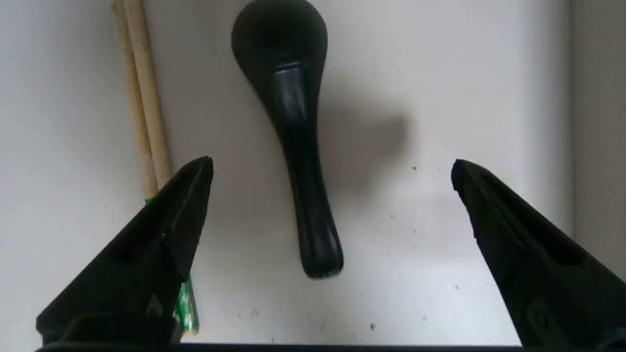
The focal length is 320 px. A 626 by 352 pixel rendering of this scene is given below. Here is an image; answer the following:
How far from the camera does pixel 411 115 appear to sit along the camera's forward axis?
18.0 centimetres

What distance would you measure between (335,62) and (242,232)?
0.350 feet

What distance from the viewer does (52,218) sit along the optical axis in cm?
17.0

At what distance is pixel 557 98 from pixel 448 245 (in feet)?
0.325

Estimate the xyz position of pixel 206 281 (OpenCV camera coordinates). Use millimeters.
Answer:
(-58, 59, 177)

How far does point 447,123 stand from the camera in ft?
0.595

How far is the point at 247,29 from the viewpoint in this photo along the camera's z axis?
0.151 meters

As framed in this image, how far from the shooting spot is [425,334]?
0.599 feet

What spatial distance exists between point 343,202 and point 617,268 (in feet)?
0.446

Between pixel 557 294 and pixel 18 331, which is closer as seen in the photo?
pixel 557 294

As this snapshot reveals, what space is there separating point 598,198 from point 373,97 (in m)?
0.124

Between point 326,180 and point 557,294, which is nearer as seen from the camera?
point 557,294

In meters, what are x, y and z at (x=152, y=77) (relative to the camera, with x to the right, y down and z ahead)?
(-0.086, -0.052, 0.172)

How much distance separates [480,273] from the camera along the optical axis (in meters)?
0.183

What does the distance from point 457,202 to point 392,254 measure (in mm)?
47

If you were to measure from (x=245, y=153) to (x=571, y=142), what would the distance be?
0.176 m

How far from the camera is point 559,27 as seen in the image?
0.543ft

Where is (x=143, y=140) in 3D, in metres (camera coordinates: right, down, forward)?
(-0.090, -0.018, 0.172)

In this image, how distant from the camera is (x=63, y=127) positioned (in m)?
0.169

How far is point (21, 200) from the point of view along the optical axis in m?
0.168

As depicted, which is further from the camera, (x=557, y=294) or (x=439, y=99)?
(x=439, y=99)
